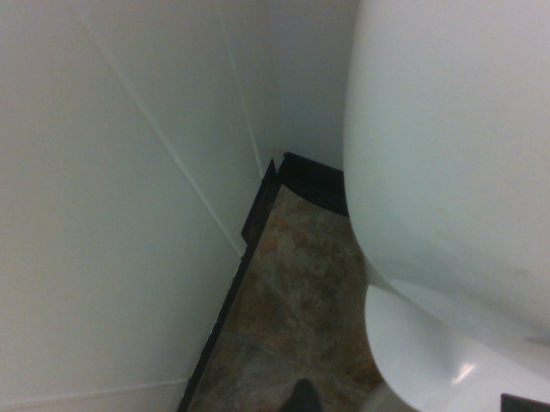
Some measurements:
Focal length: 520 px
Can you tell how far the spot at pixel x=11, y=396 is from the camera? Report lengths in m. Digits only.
0.291

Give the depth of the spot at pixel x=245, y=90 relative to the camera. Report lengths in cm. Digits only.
52.6

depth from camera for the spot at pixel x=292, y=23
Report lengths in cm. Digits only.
53.3

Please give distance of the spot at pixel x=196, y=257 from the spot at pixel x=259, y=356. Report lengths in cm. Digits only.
34.5

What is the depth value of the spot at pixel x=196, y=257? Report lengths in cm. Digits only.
55.3

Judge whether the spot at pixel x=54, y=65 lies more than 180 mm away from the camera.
yep

